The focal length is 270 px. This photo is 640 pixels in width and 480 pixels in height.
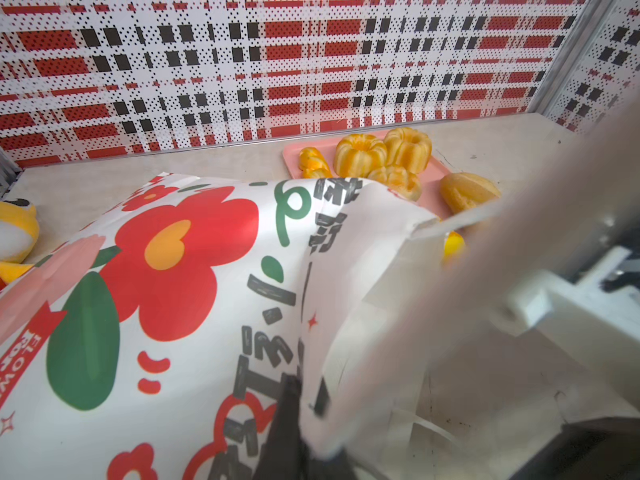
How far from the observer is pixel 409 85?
62.7cm

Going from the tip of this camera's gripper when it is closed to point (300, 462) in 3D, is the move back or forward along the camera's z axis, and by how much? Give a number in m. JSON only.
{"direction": "back", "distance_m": 0.037}

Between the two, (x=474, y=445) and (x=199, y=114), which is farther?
(x=199, y=114)

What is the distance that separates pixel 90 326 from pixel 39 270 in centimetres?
6.1

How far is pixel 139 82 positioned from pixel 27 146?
9.11 inches

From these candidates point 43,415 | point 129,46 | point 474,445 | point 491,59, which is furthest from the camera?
point 491,59

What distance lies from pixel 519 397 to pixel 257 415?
0.270 meters

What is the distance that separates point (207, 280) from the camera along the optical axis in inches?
4.85

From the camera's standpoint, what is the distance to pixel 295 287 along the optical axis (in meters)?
0.125

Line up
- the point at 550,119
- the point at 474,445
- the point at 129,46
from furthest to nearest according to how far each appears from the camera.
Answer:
the point at 550,119 > the point at 129,46 > the point at 474,445

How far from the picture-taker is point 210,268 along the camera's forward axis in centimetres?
12.6

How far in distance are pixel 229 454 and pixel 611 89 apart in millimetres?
929

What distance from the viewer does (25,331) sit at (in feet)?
0.367

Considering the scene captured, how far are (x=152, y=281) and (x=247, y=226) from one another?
51 mm

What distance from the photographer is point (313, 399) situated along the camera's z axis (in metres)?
0.075

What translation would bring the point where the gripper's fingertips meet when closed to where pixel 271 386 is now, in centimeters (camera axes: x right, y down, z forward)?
(-1.3, 0.4, 1.1)

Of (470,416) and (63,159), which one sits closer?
(470,416)

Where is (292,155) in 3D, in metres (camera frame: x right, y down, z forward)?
(-0.053, -0.149, 0.501)

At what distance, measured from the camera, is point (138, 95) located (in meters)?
0.459

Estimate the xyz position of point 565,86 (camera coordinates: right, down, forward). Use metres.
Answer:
(0.599, -0.354, 0.697)

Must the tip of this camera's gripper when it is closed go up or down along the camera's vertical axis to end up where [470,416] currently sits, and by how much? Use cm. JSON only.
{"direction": "down", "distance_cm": 9.4}

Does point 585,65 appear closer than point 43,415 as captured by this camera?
No

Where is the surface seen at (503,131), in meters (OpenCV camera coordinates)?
(0.410, -0.229, 0.629)

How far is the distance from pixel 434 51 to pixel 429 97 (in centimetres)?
9.4

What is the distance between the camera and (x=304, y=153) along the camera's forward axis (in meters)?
0.458

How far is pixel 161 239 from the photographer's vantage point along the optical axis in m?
0.137

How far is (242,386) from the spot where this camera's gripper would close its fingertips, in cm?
2.8
